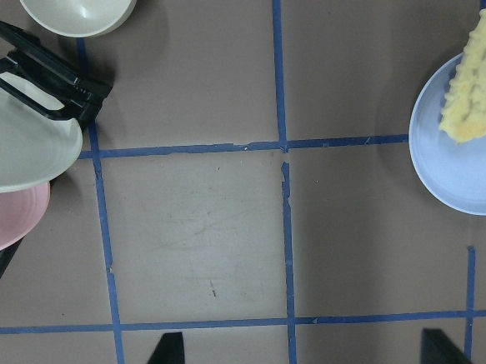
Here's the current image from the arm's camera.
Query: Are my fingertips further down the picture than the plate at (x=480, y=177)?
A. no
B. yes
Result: B
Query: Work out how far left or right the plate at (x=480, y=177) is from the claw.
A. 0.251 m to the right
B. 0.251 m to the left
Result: A
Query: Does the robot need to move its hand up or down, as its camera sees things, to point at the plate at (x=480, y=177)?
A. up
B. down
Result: A
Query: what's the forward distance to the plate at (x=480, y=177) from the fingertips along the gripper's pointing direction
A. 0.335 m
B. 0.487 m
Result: A
